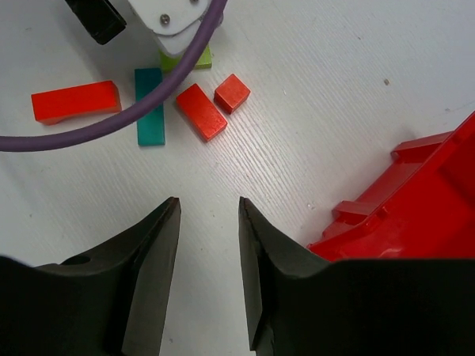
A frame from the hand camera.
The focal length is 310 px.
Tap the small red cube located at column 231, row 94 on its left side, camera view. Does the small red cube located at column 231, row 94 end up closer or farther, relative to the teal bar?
farther
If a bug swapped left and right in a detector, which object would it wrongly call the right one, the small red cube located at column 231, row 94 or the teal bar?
the teal bar
